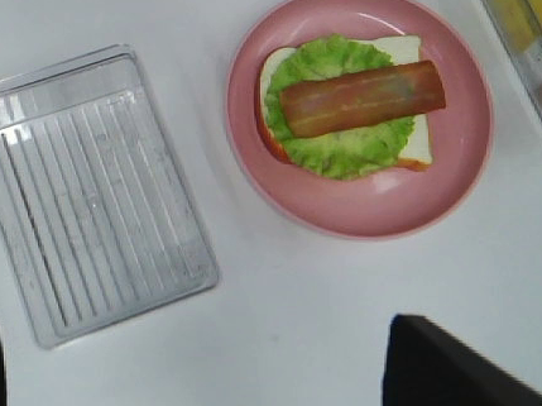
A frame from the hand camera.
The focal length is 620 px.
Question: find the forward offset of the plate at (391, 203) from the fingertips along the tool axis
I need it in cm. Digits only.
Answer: 35.1

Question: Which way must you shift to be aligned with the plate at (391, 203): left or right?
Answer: right

